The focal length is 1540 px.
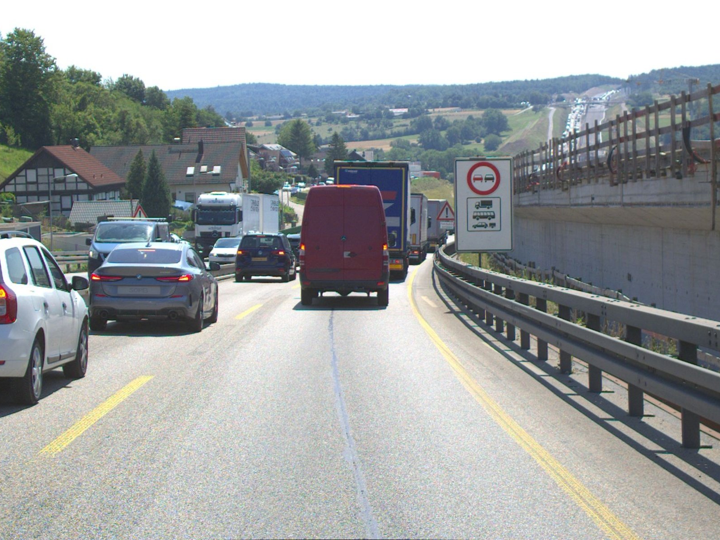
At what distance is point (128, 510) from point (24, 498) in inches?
28.6

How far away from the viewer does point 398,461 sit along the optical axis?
10.6 metres

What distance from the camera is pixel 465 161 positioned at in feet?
107

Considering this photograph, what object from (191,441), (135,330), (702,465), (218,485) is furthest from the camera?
(135,330)

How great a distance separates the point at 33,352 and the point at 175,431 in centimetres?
168

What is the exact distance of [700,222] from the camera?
35.1 metres

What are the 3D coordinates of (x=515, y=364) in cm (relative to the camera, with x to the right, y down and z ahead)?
(187, 113, 1858)

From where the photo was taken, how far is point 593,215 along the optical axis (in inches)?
2044

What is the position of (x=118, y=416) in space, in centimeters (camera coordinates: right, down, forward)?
(-204, 122, 1299)

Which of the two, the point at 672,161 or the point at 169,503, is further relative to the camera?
the point at 672,161

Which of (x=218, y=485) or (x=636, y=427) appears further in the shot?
(x=636, y=427)

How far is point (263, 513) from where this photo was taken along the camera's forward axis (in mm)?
8544

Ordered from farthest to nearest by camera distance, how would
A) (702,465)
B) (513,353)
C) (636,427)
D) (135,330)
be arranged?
1. (135,330)
2. (513,353)
3. (636,427)
4. (702,465)

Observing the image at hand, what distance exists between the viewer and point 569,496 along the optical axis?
9262 mm

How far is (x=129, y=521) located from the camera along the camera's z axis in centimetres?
829

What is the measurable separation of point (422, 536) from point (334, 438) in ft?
12.9

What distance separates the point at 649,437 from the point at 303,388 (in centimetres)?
435

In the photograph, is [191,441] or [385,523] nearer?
[385,523]

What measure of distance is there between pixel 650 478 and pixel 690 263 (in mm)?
28552

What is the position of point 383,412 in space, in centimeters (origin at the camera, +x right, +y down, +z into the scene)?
(20, 125, 1359)

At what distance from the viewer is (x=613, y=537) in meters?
7.96

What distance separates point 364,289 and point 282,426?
20.4 m

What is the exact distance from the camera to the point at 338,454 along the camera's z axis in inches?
429
